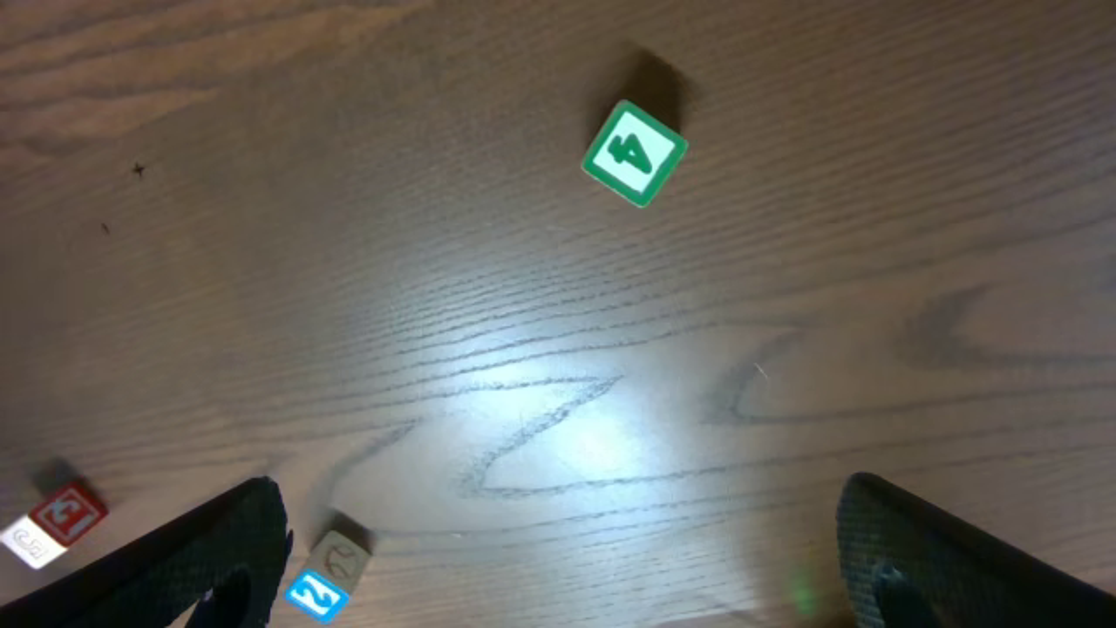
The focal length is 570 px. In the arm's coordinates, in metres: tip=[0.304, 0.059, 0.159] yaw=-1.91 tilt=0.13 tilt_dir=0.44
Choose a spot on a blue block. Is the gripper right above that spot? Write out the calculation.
Blue block: pixel (316, 593)
Spot straight below the gripper: (590, 263)
Error right in the image ≈ -0.146 m
Error up in the image ≈ -0.186 m
Image right, in the arm's axes = (cos(yaw), sin(yaw)) = (cos(-1.91), sin(-1.91)) = (-0.333, -0.943)
Image up, in the arm's axes = (-sin(yaw), cos(yaw)) = (0.943, -0.333)
Move = error right · image right + error up · image up = -0.146 · (-0.333, -0.943) + (-0.186) · (0.943, -0.333) = (-0.127, 0.200) m
Target = tip + move = (0.304, 0.059) + (-0.127, 0.200) = (0.177, 0.259) m
Length of the move = √((-0.127)² + 0.200²) = 0.237 m
Lined up (within 0.02 m)? 0.237 ≥ 0.02, so no
